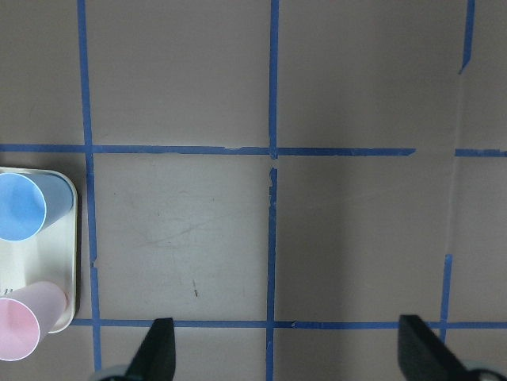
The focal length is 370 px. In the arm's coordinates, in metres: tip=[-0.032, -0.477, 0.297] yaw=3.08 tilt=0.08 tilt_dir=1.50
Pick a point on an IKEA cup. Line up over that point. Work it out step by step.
IKEA cup: at (21, 202)
Where the gripper would land: (265, 192)
Gap right in the picture ≈ -0.293 m
Gap up in the picture ≈ -0.004 m
Picture right, in the arm's axes = (cos(yaw), sin(yaw)) = (cos(3.08), sin(3.08)) = (-0.998, 0.062)
Picture up, in the arm's axes = (-sin(yaw), cos(yaw)) = (-0.062, -0.998)
Move = gap right * picture right + gap up * picture up = -0.293 * (-0.998, 0.062) + (-0.004) * (-0.062, -0.998) = (0.293, -0.014) m
Goal = tip + move = (-0.032, -0.477) + (0.293, -0.014) = (0.261, -0.491) m
Length of the move = sqrt(0.293^2 + (-0.014)^2) = 0.293 m
Lined up already (within 0.02 m)? 0.293 >= 0.02, so no
